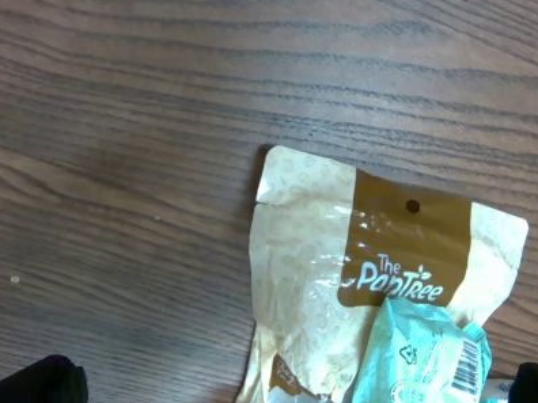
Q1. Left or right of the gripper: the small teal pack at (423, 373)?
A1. Right

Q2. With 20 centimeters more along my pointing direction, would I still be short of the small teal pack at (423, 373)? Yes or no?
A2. No

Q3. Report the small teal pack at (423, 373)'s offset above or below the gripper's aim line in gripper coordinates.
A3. Down: 7.6 centimeters

